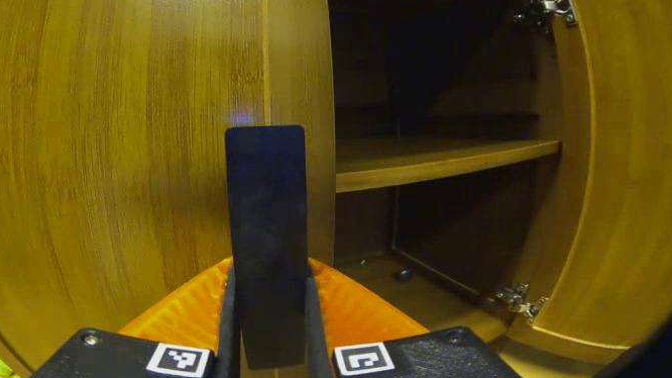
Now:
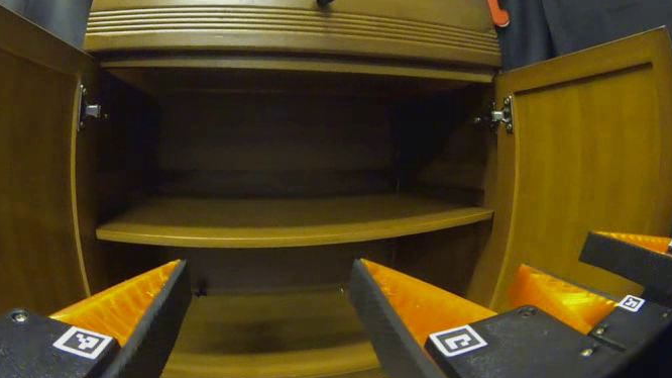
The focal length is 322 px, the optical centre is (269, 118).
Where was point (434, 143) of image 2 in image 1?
[453, 64]
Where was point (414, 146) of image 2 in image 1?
[422, 75]
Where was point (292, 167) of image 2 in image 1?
hidden
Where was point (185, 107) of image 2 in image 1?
hidden
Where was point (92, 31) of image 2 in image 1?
out of view
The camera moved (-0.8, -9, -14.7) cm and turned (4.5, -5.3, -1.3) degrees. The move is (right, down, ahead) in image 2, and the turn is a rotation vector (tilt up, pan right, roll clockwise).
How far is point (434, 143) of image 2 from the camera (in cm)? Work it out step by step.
Same point in image 1: (453, 64)
Lens distortion: too large to triangulate
Depth ≈ 48.1 cm
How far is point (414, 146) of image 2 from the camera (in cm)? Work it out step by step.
Same point in image 1: (422, 75)
Lens distortion: too large to triangulate
Depth ≈ 55.1 cm
